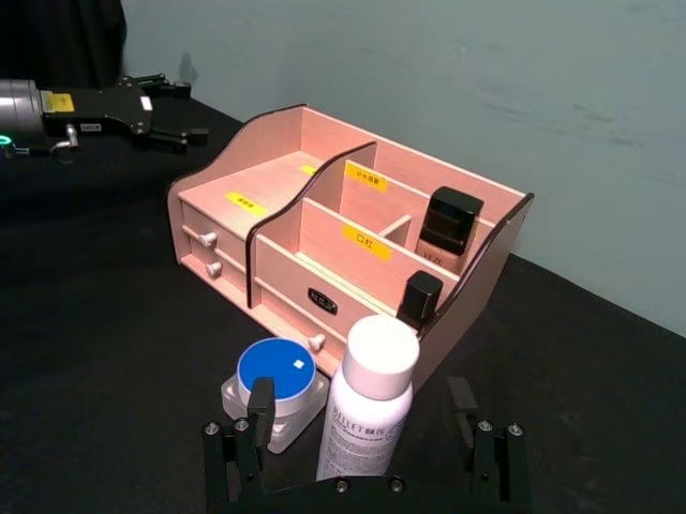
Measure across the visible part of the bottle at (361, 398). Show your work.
Real span ≈ 4.1 cm
Opposite edges: (329, 393), (409, 406)
Span in pixels = √((409 - 329)² + (406 - 393)²) = 81 px
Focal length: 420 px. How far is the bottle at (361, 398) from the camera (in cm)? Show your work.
Distance from the camera = focal length · real span / span in pixels = 420 · 4.1 / 81 = 21.3 cm
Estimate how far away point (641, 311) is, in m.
0.480
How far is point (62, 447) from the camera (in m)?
0.286
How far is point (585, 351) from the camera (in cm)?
40.9
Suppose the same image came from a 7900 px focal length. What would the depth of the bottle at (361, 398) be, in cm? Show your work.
Distance from the camera = focal length · real span / span in pixels = 7900 · 4.1 / 81 = 399.9 cm
